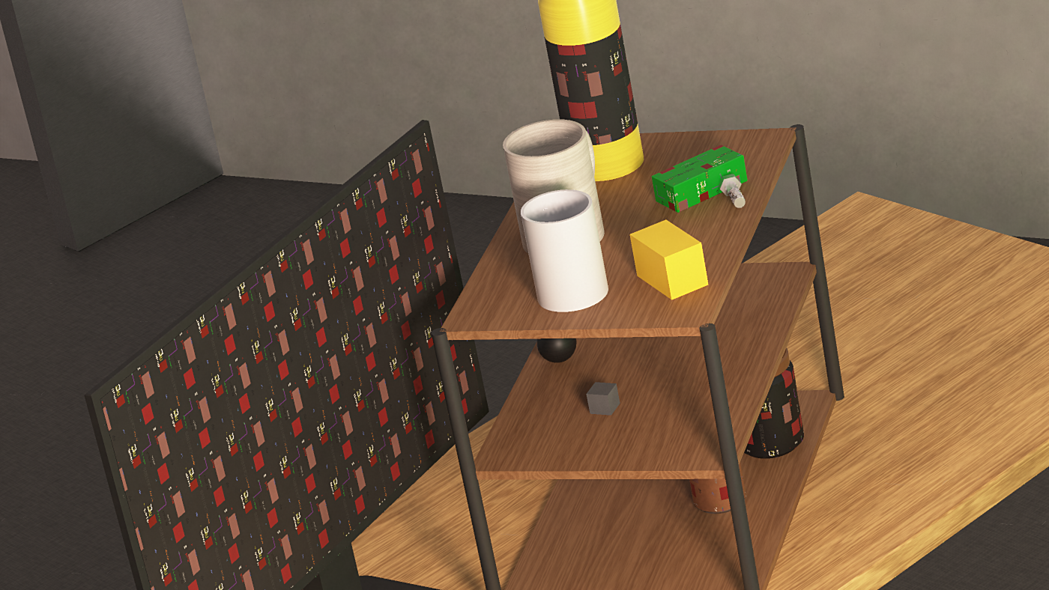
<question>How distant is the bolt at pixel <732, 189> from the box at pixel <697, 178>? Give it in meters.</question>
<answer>0.04 m</answer>
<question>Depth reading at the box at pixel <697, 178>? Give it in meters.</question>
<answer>3.32 m</answer>
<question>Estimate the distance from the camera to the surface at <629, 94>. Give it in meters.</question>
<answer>3.40 m</answer>
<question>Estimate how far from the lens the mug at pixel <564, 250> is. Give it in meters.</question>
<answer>3.16 m</answer>
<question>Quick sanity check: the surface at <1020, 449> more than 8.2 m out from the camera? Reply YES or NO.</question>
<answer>NO</answer>
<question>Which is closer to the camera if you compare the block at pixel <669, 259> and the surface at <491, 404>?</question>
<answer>the block at pixel <669, 259></answer>
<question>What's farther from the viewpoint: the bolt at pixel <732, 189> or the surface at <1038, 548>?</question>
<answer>the surface at <1038, 548></answer>
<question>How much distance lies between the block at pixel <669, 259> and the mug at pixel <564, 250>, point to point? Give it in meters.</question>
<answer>0.10 m</answer>
